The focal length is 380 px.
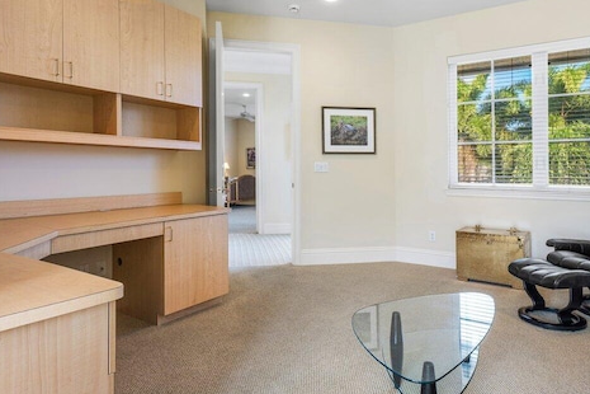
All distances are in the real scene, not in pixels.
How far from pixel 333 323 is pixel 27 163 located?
225 centimetres

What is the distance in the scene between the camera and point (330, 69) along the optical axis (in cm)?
418

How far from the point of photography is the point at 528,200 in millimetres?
3600

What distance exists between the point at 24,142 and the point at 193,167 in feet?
4.24

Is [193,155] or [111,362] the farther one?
[193,155]

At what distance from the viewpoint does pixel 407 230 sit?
4296 millimetres

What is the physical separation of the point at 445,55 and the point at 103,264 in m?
3.81

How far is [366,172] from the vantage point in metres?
4.29

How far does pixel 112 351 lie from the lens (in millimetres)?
1046

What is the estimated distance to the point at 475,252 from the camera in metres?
3.54

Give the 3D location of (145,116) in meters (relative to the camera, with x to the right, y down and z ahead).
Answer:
(-1.19, -0.65, 3.07)

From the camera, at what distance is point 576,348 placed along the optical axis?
2.21 metres

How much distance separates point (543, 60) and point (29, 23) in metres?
4.13

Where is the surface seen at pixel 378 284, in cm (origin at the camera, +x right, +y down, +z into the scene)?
(78, 80, 352)

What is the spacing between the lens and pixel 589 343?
89.2 inches

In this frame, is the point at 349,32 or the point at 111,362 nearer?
the point at 111,362

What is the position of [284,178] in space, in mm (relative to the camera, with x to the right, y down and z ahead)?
(-162, -328, 6543)

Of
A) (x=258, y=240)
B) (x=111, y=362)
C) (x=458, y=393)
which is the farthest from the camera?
(x=258, y=240)

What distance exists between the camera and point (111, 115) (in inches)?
104

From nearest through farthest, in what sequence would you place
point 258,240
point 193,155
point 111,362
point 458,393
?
point 111,362, point 458,393, point 193,155, point 258,240

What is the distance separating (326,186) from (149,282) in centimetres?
217

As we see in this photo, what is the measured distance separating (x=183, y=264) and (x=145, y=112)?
127cm

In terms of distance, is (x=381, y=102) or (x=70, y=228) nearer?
(x=70, y=228)
